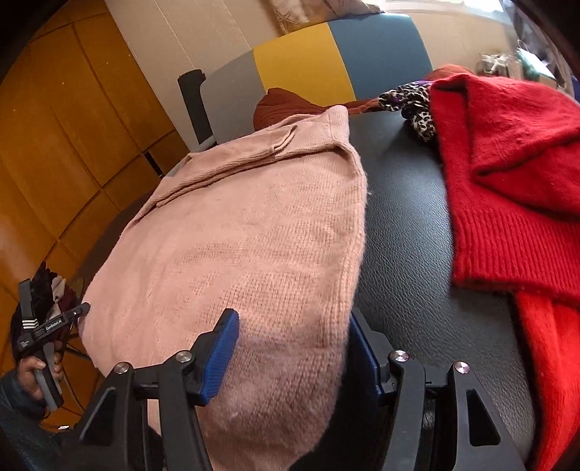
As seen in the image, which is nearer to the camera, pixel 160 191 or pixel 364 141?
pixel 364 141

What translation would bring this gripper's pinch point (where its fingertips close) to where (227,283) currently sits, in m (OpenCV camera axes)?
(-0.048, -0.015, 0.032)

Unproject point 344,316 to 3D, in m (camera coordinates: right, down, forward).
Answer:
(0.028, 0.031, 0.108)

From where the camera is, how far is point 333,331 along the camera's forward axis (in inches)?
4.13

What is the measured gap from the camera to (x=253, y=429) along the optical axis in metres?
0.089

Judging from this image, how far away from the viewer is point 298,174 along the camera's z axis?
0.249 meters

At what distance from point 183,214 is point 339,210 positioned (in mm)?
241

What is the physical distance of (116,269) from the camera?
0.288 meters

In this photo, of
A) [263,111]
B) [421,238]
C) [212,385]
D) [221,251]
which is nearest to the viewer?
[212,385]

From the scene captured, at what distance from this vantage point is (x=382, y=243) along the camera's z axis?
15.4 cm

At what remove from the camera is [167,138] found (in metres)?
1.271

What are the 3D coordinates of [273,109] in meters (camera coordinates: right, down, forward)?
(-0.058, -0.511, 0.670)

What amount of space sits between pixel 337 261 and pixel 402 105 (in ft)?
0.865

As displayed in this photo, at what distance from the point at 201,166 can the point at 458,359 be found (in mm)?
452

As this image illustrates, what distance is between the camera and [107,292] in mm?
251

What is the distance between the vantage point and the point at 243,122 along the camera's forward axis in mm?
949

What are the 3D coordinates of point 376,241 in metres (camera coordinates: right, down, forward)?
(0.065, -0.009, 0.158)

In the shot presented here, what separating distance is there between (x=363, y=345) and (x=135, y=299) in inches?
9.33

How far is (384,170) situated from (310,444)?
0.248m

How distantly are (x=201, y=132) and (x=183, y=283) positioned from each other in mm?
1291

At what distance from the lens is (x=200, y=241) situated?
0.222m

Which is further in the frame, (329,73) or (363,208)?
(329,73)

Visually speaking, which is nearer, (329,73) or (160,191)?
(160,191)

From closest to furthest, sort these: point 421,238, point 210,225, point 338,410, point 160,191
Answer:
point 338,410
point 421,238
point 210,225
point 160,191

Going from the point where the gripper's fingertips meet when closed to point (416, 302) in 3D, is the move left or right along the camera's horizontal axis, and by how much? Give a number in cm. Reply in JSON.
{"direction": "right", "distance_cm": 7.3}

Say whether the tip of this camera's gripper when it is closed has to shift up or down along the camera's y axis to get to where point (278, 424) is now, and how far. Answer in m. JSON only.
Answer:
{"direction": "down", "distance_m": 0.048}

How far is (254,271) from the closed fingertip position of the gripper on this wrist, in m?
0.047
